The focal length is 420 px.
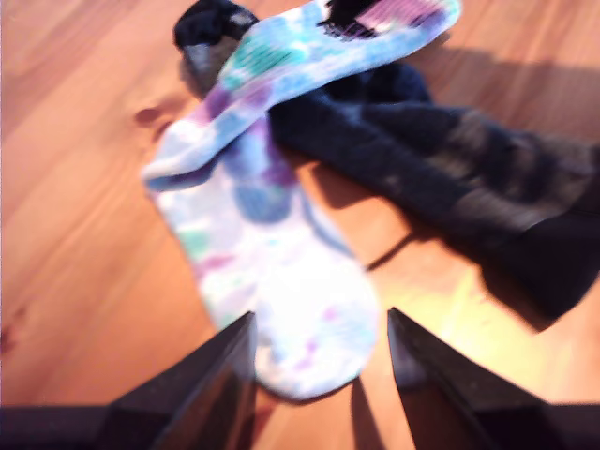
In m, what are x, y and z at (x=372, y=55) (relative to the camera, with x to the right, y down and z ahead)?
(0.035, -0.099, 0.237)

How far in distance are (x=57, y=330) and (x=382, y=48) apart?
0.23 metres

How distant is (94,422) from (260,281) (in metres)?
0.14

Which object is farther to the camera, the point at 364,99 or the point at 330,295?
the point at 364,99

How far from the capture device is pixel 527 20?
266 millimetres

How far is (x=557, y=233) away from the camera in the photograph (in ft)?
0.55

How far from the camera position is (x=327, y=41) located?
0.25 m

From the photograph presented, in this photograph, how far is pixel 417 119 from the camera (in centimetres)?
21.2

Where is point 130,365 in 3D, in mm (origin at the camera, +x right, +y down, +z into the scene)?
(-84, 62, 199)

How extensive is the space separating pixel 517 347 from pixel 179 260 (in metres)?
0.16

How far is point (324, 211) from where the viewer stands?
22.2cm

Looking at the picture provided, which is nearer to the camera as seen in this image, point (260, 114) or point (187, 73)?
point (260, 114)

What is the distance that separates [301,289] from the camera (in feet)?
0.62

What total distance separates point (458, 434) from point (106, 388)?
0.17m

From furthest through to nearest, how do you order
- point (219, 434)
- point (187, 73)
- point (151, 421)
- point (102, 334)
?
point (187, 73) → point (102, 334) → point (219, 434) → point (151, 421)

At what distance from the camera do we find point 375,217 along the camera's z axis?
21.7 centimetres

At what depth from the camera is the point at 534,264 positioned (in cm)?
17.3

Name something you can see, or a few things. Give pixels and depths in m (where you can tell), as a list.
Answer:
- dark grey-black sock (451, 178): 0.198 m
- pastel tie-dye sock (271, 271)
